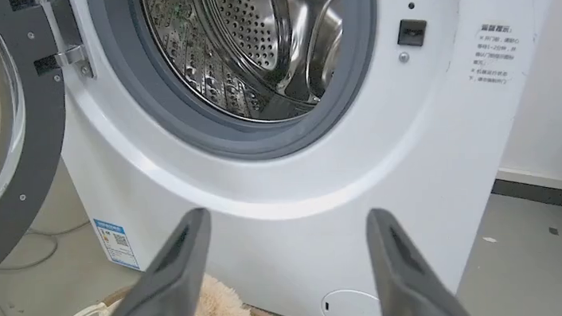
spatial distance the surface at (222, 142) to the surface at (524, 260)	64.0 centimeters
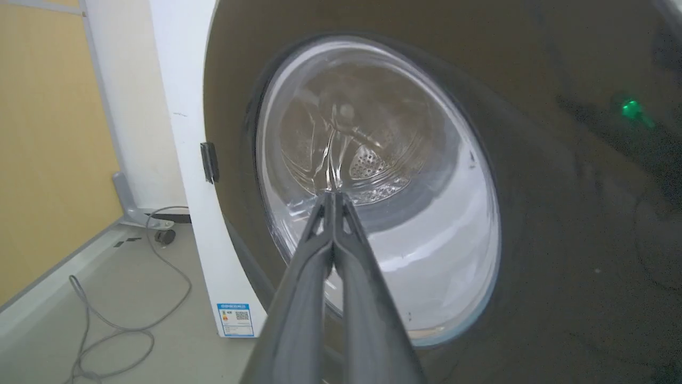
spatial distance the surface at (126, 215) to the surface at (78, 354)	52.6 centimeters
